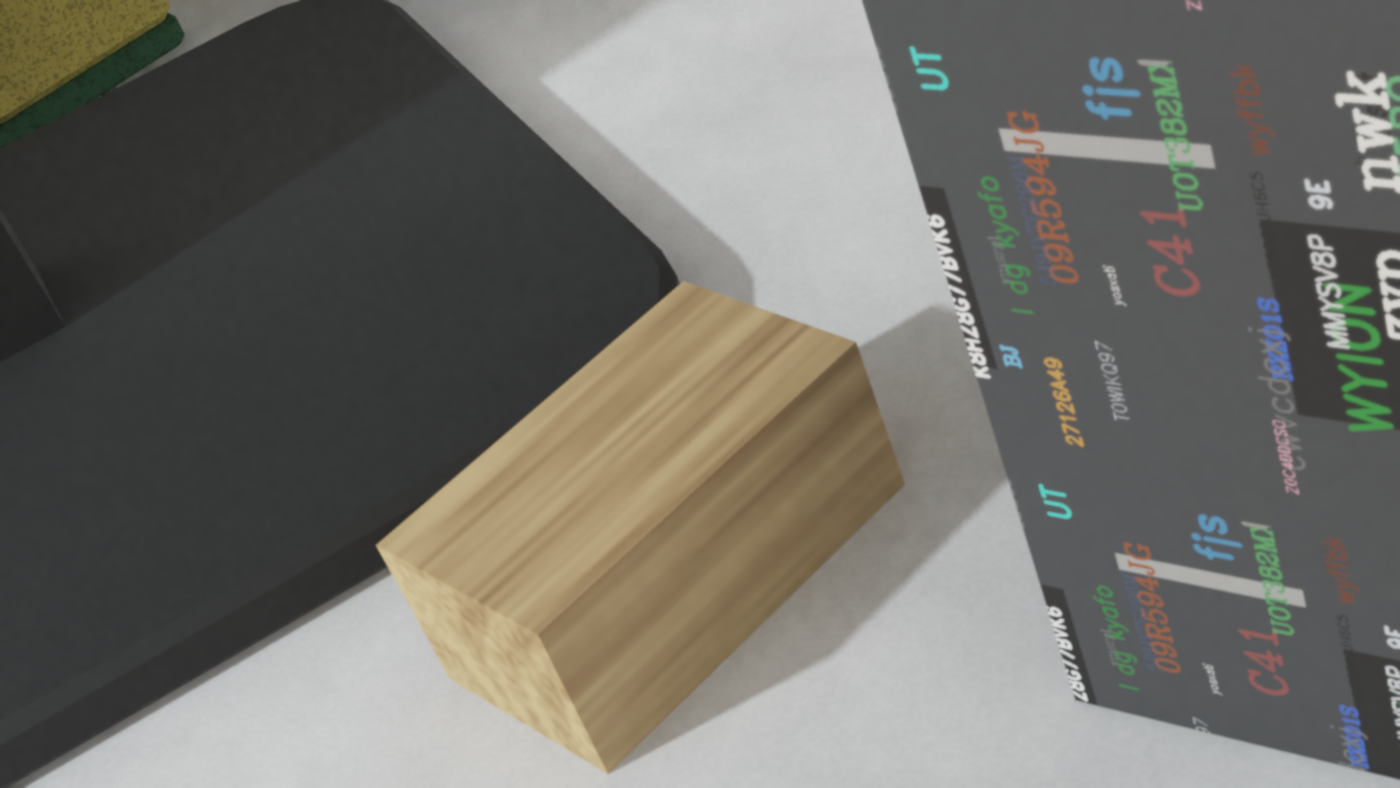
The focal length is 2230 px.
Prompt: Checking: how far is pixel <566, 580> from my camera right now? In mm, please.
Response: approx. 256mm

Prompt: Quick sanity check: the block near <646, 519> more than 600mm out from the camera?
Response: no

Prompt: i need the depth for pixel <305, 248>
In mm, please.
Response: approx. 363mm

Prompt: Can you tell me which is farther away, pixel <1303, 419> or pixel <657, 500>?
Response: pixel <657, 500>

